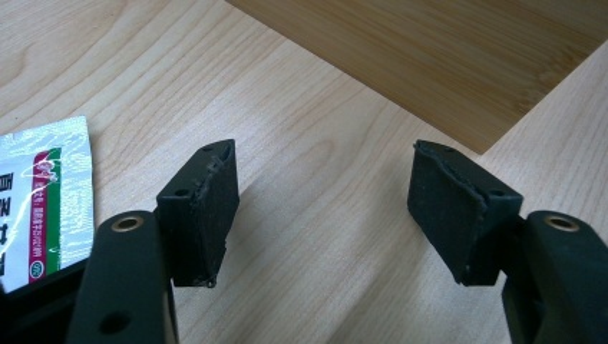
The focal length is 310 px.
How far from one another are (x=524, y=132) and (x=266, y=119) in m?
0.10

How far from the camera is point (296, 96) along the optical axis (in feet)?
0.41

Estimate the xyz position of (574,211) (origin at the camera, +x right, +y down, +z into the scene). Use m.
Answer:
(0.093, 0.014, 0.107)

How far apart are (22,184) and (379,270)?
0.12 meters

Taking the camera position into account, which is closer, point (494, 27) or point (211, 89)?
point (494, 27)

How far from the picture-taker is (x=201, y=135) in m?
0.12

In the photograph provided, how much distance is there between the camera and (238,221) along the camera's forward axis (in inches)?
4.02

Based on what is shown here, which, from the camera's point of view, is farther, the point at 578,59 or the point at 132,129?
the point at 132,129

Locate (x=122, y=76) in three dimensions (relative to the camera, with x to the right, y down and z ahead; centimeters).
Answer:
(-7.5, -4.0, 12.8)

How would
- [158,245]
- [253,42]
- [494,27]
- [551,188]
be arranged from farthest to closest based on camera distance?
[253,42] → [551,188] → [494,27] → [158,245]

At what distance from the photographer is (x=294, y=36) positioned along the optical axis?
0.14 m

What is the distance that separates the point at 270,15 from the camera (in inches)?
5.36

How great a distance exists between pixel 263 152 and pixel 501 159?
88mm

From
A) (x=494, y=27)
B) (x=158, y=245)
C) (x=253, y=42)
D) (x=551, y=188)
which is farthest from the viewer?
(x=253, y=42)

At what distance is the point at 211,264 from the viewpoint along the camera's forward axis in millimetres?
69

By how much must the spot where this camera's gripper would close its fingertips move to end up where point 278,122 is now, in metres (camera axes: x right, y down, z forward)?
(-0.020, -0.021, 0.008)

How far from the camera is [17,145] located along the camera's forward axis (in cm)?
10.5

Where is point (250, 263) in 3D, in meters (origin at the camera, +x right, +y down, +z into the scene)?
(-0.017, 0.028, 0.096)

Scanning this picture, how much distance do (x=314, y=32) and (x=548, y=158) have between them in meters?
0.10

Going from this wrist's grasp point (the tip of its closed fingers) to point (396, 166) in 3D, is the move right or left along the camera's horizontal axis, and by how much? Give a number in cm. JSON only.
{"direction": "right", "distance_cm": 2.3}

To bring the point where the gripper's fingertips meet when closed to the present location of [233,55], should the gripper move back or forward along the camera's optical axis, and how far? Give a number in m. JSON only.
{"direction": "forward", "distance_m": 0.023}

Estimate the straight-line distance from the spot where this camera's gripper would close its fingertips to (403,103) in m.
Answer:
0.04

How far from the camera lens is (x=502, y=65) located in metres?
0.09

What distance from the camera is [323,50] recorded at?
13.0 centimetres

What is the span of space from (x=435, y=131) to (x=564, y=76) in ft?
0.14

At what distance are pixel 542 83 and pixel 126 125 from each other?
0.446 feet
